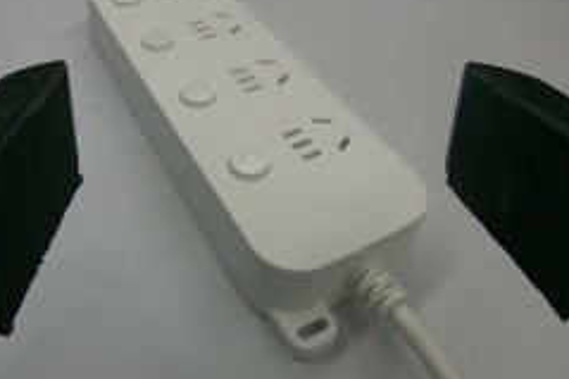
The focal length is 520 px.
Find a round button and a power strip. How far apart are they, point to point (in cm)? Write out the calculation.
Round button: pixel (248, 158), depth ~ 18.5 cm
Power strip: pixel (305, 196), depth ~ 17.4 cm
Difference in the image plane ~ 2.2 cm
Depth difference = 18.5 - 17.4 = 1.1 cm
Distance = sqrt(difference in the image plane**2 + depth difference**2) = sqrt(2.2**2 + 1.1**2) = 2.5 cm
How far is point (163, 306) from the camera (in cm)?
17.6
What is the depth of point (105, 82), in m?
0.27
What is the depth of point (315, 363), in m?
0.16
